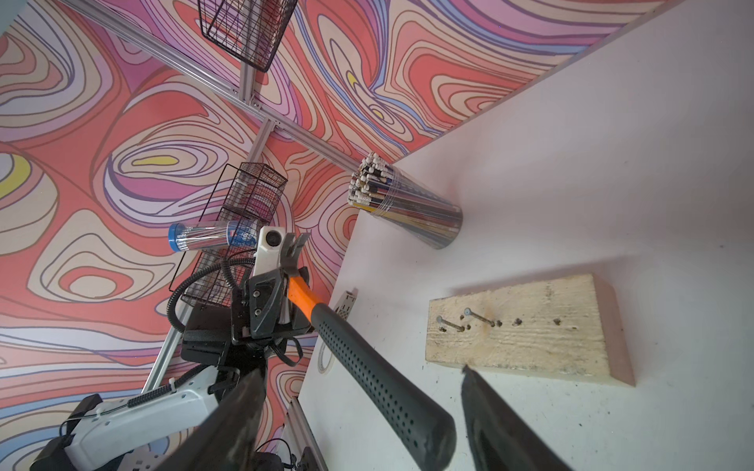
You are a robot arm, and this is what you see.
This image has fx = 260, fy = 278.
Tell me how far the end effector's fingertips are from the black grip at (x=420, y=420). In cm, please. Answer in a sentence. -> The black grip at (x=420, y=420) lies roughly 4.0 cm from the fingertips.
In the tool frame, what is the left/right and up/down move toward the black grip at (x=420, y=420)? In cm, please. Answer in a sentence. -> The in-plane displacement from the gripper axis to the black grip at (x=420, y=420) amounts to 2.4 cm to the right and 3.1 cm down.
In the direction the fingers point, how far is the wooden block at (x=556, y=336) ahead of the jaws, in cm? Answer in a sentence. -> Looking down the gripper's axis, the fingertips are behind the wooden block at (x=556, y=336) by 11.8 cm.
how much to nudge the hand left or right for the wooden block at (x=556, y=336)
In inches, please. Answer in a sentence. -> The left-right offset of the wooden block at (x=556, y=336) with respect to the end effector is 6.9 in to the right.
